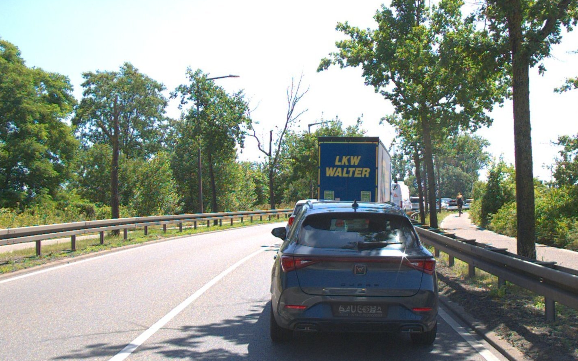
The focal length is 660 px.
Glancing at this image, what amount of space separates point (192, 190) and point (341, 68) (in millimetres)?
27947

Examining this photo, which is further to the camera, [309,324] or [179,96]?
[179,96]

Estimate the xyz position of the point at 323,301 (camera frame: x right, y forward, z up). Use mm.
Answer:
(310, 5807, -1029)

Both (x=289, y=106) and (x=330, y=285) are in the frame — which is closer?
(x=330, y=285)

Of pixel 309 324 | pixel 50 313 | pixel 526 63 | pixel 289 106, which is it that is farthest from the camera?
pixel 289 106

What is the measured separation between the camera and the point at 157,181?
43.4 meters

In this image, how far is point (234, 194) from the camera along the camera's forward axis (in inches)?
2103

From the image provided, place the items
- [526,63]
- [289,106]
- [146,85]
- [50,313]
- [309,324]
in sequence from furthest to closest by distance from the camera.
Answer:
1. [146,85]
2. [289,106]
3. [526,63]
4. [50,313]
5. [309,324]

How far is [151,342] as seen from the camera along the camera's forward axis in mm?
6865

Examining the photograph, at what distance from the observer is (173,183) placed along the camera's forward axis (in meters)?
45.0

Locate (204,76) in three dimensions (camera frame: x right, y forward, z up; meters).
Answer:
(-4.40, 34.54, 5.19)

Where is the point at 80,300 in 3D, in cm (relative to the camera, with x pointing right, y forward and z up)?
(-305, 966, -167)

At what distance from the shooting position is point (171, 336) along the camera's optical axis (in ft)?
23.1

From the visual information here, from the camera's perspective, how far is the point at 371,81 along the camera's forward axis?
2279cm

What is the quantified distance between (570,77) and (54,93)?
31887 mm

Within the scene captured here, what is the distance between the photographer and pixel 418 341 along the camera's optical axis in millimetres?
5876

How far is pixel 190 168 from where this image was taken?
4696 centimetres

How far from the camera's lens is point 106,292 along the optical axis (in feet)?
33.7

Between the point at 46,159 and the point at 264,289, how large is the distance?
29.7 m

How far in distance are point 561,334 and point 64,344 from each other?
5.02m

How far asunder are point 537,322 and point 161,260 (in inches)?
398

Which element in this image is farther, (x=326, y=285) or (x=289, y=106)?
(x=289, y=106)

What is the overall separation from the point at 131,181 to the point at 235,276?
38426 millimetres
